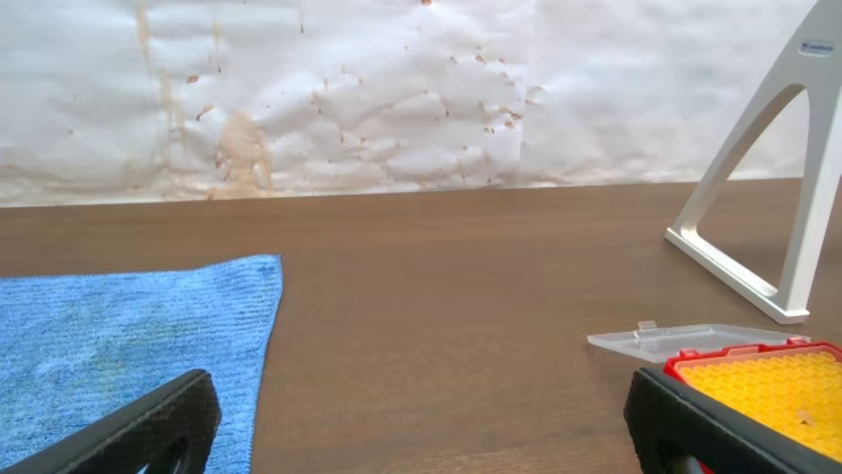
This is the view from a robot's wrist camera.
[request] In this image, how far are the gripper's fingertips from the blue cloth near x=107, y=333 in cm?
[reply] ~36.1 cm.
